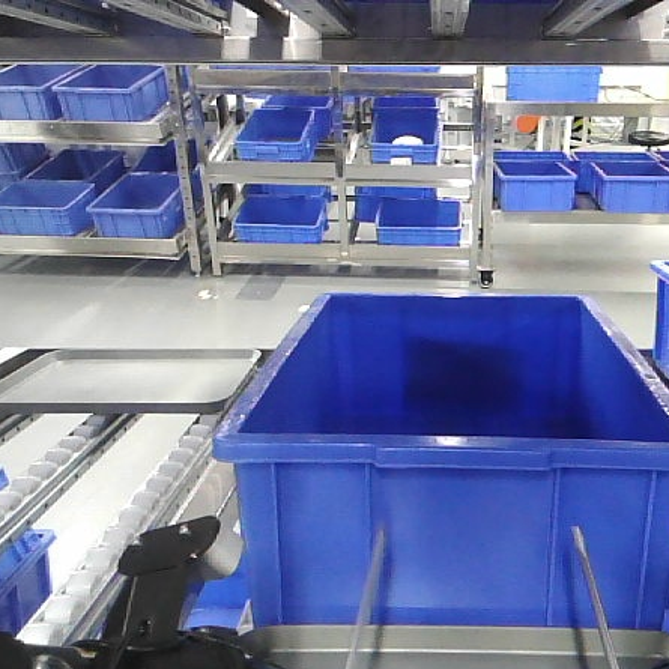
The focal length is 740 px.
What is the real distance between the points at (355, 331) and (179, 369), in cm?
37.6
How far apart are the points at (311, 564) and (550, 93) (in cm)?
308.2
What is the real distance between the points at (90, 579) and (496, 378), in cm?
52.9
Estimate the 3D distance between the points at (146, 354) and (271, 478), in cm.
80.5
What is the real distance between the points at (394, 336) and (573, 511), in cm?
47.9
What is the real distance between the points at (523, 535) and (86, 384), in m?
0.844
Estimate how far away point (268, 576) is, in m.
0.563
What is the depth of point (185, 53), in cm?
101.1
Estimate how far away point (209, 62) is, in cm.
100.8
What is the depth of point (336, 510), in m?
0.544
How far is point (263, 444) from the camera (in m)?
0.513
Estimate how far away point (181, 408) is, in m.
1.015
